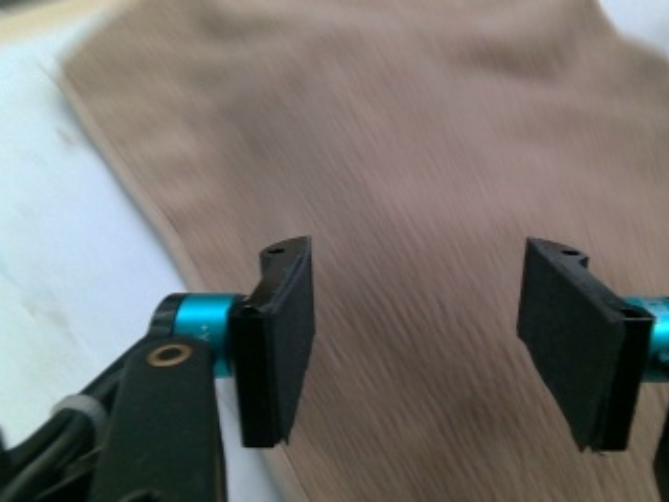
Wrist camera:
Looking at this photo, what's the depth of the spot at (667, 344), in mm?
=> Roughly 72 millimetres from the viewpoint.
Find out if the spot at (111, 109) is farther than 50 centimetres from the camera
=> no
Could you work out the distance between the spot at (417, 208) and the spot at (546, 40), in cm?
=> That's roughly 17.4 centimetres.
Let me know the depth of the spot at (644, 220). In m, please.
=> 0.207 metres or so.
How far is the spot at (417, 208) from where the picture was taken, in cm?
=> Around 20.3 centimetres.
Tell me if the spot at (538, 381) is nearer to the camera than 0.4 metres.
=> yes
